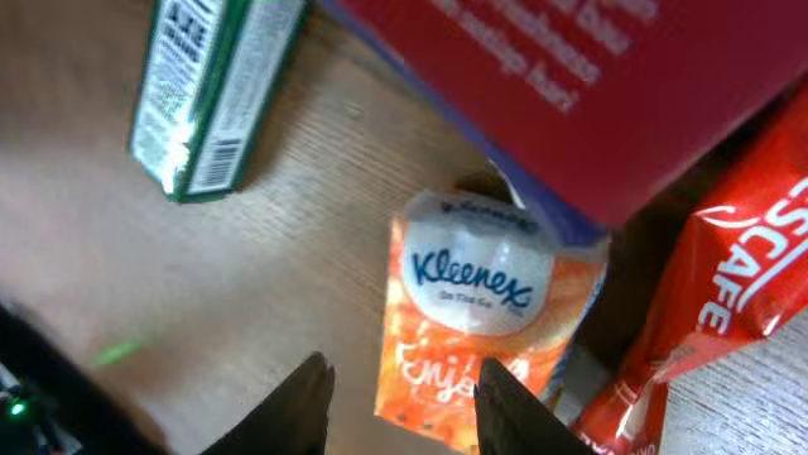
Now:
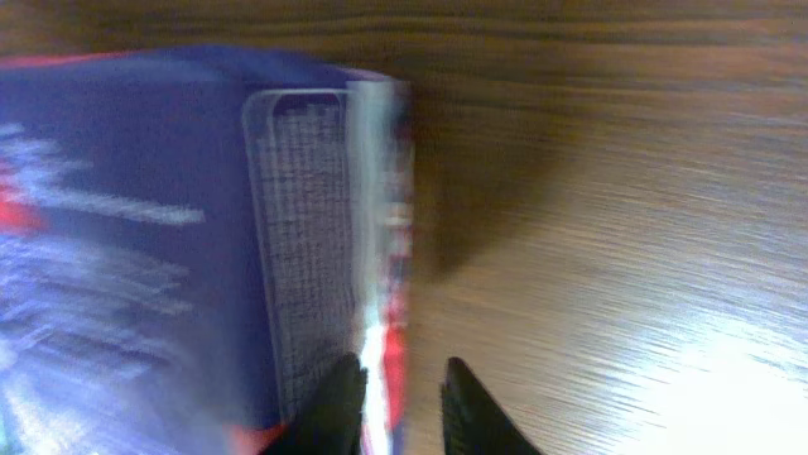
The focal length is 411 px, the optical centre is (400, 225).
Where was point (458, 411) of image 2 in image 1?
on the gripper
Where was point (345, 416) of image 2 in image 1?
on the gripper
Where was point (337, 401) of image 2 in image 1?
on the gripper
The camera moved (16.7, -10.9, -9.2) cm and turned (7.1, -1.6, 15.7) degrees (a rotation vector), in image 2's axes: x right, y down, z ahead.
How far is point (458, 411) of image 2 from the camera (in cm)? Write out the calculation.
Same point in image 1: it moves with the camera, so can't triangulate
Estimated depth ≈ 7.0 cm
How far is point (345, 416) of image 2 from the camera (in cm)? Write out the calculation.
Same point in image 1: it moves with the camera, so can't triangulate
Estimated depth ≈ 7.2 cm
